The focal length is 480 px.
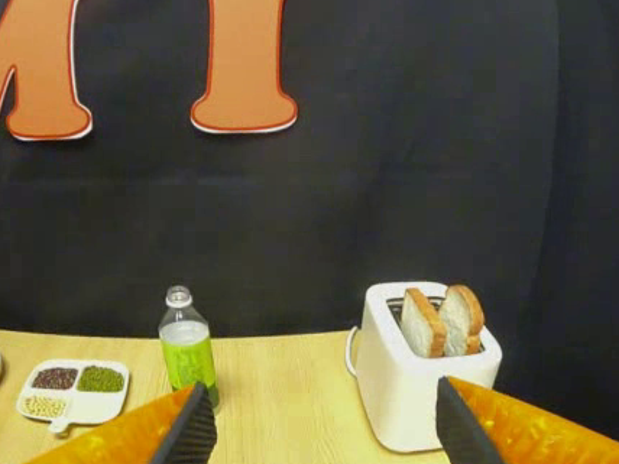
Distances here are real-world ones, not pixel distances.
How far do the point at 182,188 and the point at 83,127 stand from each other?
19.5 cm

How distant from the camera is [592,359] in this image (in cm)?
69.5

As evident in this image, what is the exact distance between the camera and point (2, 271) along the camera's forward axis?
699mm

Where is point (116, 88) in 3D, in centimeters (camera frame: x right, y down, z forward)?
(-29.6, -24.0, 63.0)

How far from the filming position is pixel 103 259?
72.4cm

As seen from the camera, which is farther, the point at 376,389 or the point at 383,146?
the point at 383,146

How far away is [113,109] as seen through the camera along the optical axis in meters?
0.641

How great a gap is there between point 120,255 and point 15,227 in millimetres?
200

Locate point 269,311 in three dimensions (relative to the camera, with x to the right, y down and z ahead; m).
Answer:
(-0.069, 0.159, 0.802)

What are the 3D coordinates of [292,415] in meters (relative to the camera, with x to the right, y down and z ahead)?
(-0.022, 0.274, 0.564)

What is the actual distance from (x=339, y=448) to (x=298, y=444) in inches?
1.92

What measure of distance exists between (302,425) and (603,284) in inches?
21.84

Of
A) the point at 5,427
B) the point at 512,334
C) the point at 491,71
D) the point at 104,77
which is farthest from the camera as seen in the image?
the point at 512,334

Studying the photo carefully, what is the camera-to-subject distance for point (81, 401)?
544mm

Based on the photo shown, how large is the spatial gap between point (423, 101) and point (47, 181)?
63.3 centimetres

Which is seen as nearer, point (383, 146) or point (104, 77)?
point (104, 77)

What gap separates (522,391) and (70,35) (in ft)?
3.669

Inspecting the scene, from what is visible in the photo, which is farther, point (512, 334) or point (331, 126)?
point (512, 334)

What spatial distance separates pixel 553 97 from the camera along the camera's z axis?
2.457 ft

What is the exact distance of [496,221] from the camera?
2.662ft

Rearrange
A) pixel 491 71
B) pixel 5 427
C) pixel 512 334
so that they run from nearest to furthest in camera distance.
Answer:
pixel 5 427 < pixel 491 71 < pixel 512 334

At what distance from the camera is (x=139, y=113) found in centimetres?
65.1

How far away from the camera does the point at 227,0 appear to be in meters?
0.607
